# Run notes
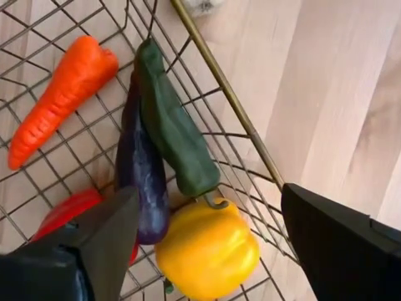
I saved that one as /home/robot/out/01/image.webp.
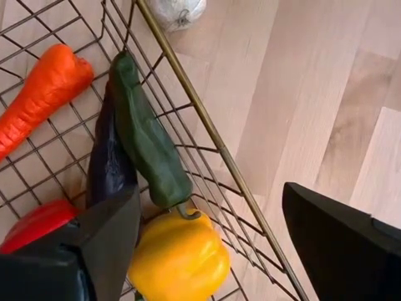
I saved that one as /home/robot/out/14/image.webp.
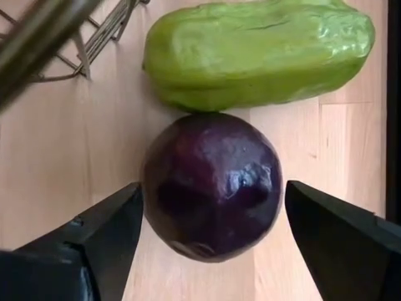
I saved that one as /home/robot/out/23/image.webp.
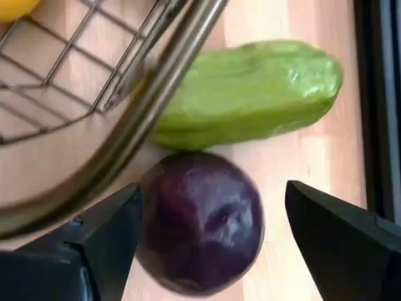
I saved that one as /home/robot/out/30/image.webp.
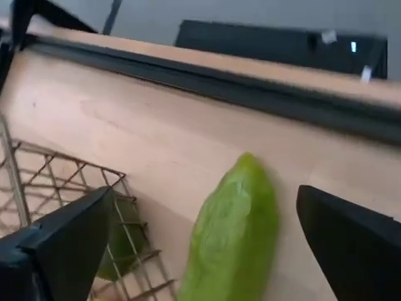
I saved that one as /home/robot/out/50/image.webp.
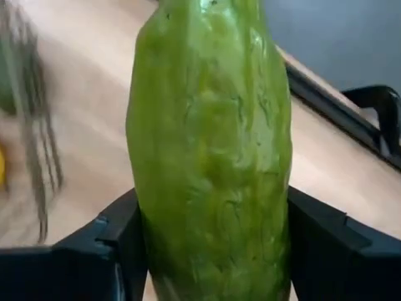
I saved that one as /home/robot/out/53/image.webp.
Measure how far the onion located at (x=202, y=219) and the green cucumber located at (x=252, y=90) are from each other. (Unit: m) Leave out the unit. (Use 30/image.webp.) 0.063
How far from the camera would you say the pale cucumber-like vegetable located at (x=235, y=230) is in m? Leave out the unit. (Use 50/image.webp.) 0.164
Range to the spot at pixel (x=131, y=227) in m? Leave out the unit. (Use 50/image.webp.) 0.239
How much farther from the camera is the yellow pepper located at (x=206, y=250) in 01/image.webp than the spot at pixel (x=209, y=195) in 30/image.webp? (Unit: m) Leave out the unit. 0.088
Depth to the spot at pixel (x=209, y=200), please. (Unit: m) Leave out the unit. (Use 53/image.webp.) 0.069
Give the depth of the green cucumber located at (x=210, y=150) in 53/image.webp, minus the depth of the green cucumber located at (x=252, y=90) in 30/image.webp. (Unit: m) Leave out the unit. -0.060
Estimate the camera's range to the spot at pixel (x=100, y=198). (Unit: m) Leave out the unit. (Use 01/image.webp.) 0.217
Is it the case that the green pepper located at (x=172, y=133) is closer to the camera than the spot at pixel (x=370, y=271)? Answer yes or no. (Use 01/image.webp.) No.
